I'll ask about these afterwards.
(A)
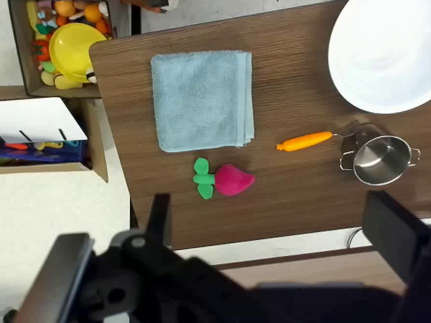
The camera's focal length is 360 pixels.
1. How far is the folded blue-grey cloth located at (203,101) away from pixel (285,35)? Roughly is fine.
~17cm
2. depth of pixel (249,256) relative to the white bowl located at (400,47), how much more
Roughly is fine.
~113cm
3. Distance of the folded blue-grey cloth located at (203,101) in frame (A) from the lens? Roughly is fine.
~61cm
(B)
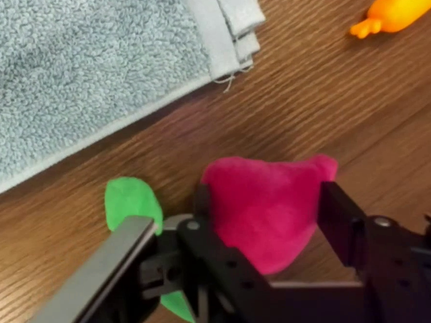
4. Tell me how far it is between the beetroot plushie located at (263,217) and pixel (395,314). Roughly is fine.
~8cm
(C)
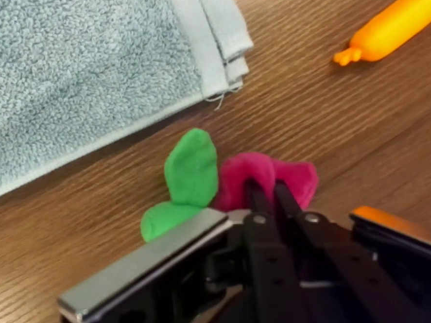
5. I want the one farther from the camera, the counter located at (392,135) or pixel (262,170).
The counter located at (392,135)
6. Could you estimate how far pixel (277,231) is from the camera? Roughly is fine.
~12cm
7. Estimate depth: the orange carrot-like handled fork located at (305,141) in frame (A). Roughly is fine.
~65cm
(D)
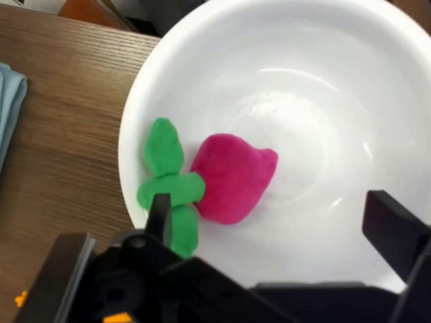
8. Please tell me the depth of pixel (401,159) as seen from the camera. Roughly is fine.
~25cm
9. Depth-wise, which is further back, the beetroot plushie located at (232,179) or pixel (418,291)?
The beetroot plushie located at (232,179)
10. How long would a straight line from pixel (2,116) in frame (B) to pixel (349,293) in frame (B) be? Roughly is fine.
~15cm
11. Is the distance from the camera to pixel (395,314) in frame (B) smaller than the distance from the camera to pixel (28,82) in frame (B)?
Yes
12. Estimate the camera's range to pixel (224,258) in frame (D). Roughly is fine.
~25cm
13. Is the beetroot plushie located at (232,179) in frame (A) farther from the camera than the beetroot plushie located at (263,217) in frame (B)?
Yes
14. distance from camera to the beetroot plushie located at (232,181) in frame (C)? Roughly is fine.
~17cm
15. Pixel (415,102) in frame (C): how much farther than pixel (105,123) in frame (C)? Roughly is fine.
~3cm
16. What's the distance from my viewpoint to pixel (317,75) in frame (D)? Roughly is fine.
~27cm
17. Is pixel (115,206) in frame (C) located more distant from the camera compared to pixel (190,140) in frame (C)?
Yes
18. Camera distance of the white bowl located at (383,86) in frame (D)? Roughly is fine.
~25cm
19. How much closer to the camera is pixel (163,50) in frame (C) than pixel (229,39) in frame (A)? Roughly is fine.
42cm
